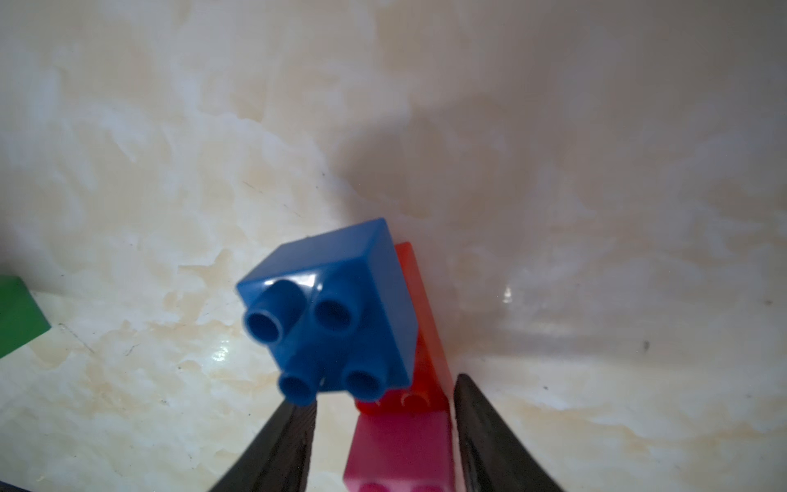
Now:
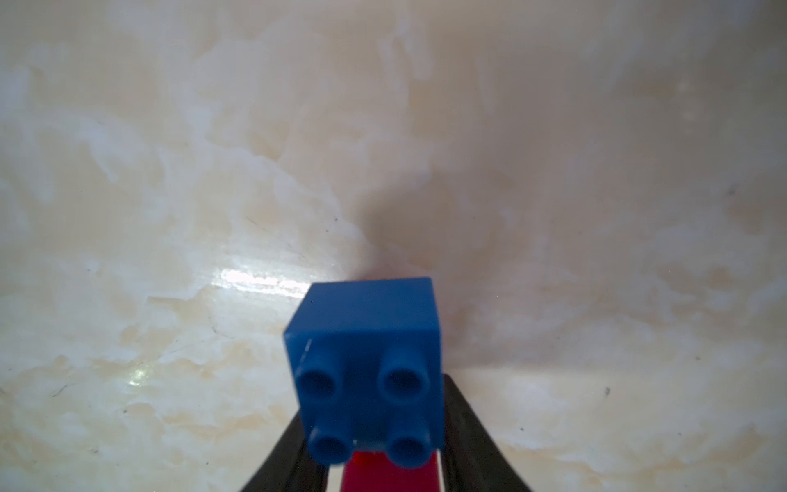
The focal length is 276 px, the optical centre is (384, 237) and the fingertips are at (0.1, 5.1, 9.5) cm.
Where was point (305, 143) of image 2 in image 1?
[283, 99]
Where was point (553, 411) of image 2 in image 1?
[580, 368]
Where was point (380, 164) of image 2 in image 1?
[358, 110]
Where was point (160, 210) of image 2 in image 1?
[173, 183]
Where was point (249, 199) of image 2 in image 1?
[243, 164]
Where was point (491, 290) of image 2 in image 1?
[494, 236]
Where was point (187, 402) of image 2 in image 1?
[224, 360]
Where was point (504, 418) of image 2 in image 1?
[524, 376]
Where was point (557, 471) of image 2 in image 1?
[591, 434]
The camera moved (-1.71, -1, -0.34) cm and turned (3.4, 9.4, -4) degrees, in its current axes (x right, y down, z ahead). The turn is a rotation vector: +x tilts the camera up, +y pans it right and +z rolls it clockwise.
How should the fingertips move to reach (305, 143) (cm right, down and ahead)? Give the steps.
In image 1: (283, 99)
Lens distortion: small
With the camera's turn undone = (283, 99) rotated by (-3.4, -9.4, 4) degrees = (242, 101)
Parallax in x = 242 − 305 = -63 px
Pixels from centre = 242 − 384 = -142 px
Depth = (focal length × move right − pixels from centre × move ahead) ÷ parallax = (276 × (-1.71) − (-142) × (-0.34)) ÷ (-63) = (-471.96 − 48.28) ÷ (-63) = -520.24 ÷ (-63) = 8.3 cm
Right of the camera ≈ -2.4 cm
Down from the camera ≈ -2.6 cm
Offset = (right, down, depth) − fingertips = (-2.4, -2.6, 8.3) − (0.1, 5.1, 9.5) = (-2.5, -7.7, -1.2) cm
Between the fingers? no
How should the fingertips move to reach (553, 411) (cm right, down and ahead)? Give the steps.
In image 1: (580, 368)
Lens distortion: small
With the camera's turn undone = (580, 368) rotated by (-3.4, -9.4, 4) degrees = (514, 386)
Parallax in x = 514 − 553 = -39 px
Pixels from centre = 514 − 384 = 130 px
Depth = (focal length × move right − pixels from centre × move ahead) ÷ parallax = (276 × (-1.71) − 130 × (-0.34)) ÷ (-39) = (-471.96 − (-44.2)) ÷ (-39) = -427.76 ÷ (-39) = 11.0 cm
Right of the camera ≈ 6.8 cm
Down from the camera ≈ 6.5 cm
Offset = (right, down, depth) − fingertips = (6.8, 6.5, 11.0) − (0.1, 5.1, 9.5) = (6.7, 1.4, 1.5) cm
Between the fingers? no
